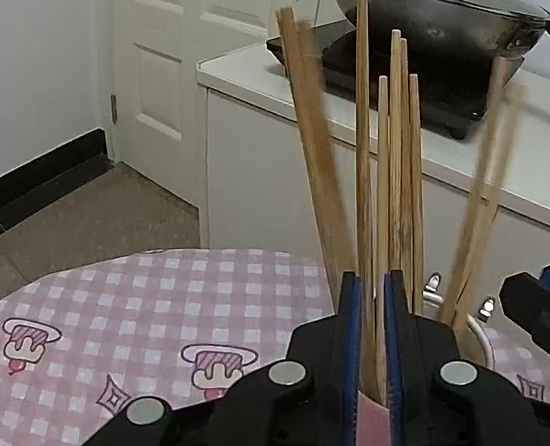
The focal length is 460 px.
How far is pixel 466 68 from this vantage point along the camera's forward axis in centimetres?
50.8

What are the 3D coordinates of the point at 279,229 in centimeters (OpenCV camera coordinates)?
(0.6, 0.8, 59.0)

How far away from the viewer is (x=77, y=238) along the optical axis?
54.80 inches

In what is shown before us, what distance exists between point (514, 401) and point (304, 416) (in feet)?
0.12

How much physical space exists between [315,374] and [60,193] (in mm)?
1670

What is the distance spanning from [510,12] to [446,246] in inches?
10.89

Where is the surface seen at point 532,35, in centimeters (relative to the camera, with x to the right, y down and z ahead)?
(29.8, -22.1, 44.5)

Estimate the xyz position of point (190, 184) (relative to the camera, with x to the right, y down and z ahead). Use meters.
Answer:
(-0.287, -0.123, 1.527)

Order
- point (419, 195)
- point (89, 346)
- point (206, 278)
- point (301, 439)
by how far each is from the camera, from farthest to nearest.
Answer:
point (206, 278) → point (89, 346) → point (419, 195) → point (301, 439)

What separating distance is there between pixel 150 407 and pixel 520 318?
0.13m

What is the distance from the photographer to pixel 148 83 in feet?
4.64

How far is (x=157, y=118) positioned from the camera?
1469 mm

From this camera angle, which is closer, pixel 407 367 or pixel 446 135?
pixel 407 367

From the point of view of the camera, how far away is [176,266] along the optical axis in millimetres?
381

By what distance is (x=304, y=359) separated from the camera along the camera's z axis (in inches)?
3.59

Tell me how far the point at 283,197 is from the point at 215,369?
291 mm

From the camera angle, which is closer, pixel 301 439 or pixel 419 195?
pixel 301 439

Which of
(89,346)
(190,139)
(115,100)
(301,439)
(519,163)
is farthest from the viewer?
(115,100)

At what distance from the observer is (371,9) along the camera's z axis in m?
0.50

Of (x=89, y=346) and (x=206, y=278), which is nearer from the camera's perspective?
(x=89, y=346)

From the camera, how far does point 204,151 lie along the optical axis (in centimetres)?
61.3

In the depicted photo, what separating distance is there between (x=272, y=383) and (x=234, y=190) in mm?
533

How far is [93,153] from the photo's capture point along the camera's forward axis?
5.570 ft
